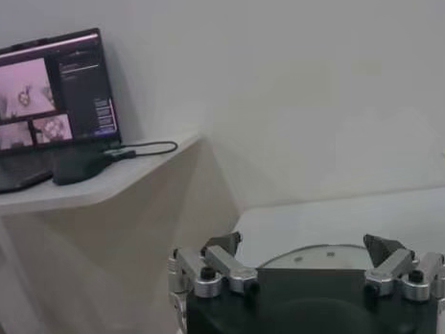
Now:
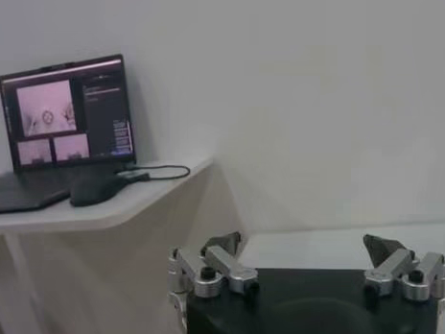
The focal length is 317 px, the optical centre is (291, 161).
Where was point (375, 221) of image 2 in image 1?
[367, 189]
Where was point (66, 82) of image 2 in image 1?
[41, 60]
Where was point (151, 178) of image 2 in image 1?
[137, 154]
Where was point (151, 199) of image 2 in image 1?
[138, 174]
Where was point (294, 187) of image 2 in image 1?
[285, 159]
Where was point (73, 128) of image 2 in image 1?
[52, 108]
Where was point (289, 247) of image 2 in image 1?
[282, 219]
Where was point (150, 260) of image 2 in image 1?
[143, 241]
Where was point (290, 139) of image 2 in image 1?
[278, 110]
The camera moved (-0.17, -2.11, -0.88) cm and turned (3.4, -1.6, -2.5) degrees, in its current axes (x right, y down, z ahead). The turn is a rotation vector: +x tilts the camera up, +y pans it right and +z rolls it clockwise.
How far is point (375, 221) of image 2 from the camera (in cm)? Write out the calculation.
Same point in image 1: (367, 189)
Lens distortion: small
Without the rotation = (367, 189) rotated by (-3.4, 1.6, 2.5) degrees = (375, 212)
Shift in y = 212 − 221 = -9 px, too small to triangulate
Estimated depth ≈ 70.5 cm
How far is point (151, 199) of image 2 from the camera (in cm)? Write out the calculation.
Same point in image 1: (138, 174)
Lens distortion: small
Without the rotation = (138, 174) rotated by (-3.4, 1.6, 2.5) degrees = (147, 186)
Shift in y = 186 − 199 = -13 px
Pixels from centre = 186 − 161 = 25 px
Depth = (focal length × move down − pixels from centre × move ahead) / shift = (317 × (-2.11) − 25 × (-0.88)) / (-13) = (-668.87 − (-22)) / (-13) = -646.87 / (-13) = 49.8 cm
